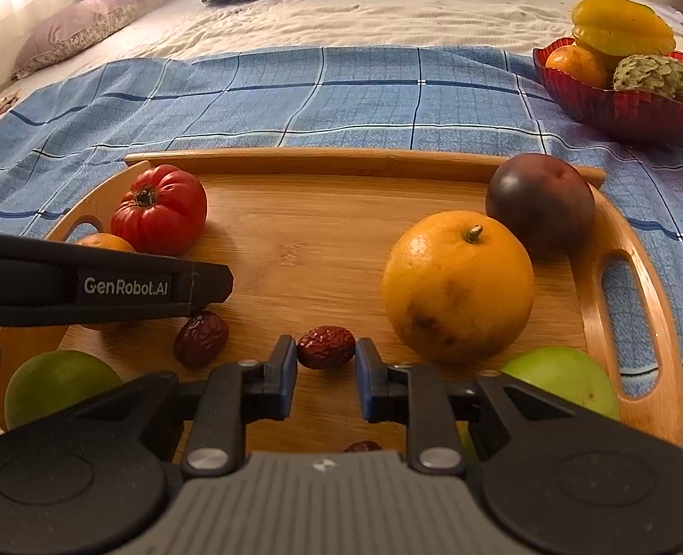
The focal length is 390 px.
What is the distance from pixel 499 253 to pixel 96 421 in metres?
0.139

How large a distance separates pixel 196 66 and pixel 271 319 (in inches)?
16.13

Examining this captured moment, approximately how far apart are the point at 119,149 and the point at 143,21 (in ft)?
3.297

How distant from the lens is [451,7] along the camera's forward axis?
59.2 cm

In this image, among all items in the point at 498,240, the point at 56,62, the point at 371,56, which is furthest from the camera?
the point at 56,62

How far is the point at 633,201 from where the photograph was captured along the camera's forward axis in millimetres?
226

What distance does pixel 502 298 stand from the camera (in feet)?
0.457

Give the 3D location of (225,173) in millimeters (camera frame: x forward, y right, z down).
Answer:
(285, -87, -78)

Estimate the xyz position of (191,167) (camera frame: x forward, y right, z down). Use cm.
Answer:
(28.6, -11.6, -8.5)

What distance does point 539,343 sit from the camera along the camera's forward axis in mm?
176

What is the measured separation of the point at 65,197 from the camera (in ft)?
1.006

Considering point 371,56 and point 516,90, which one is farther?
point 371,56

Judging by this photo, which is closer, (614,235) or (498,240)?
(498,240)

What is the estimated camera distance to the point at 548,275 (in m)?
0.200

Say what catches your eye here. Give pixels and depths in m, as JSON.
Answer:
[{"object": "date", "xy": [326, 347], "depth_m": 0.159}]

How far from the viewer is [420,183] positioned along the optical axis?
10.06 inches

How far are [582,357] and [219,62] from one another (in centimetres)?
49.6

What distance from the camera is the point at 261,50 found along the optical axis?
0.424m
